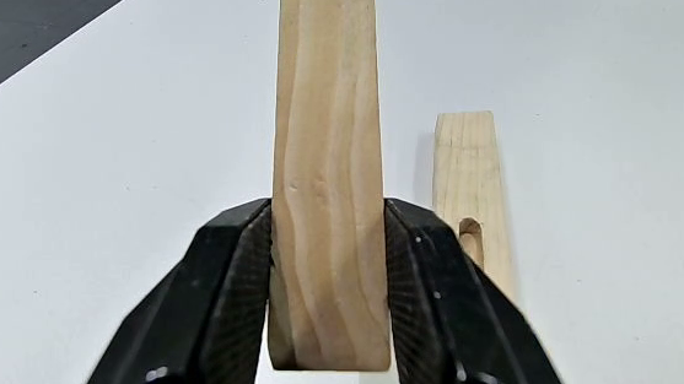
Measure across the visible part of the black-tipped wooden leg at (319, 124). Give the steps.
True span ≈ 2.8 cm
Opposite edges: (275, 124), (380, 124)
Apparent span = 380 − 275 = 105 px
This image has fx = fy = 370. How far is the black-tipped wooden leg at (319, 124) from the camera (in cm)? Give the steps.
Depth = focal length × true span ÷ apparent span = 370 × 2.8 ÷ 105 = 9.9 cm
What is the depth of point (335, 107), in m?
0.10
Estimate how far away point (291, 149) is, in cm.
9.6
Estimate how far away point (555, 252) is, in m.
0.22
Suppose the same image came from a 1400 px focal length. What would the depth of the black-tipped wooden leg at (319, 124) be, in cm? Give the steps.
Depth = focal length × true span ÷ apparent span = 1400 × 2.8 ÷ 105 = 37.3 cm
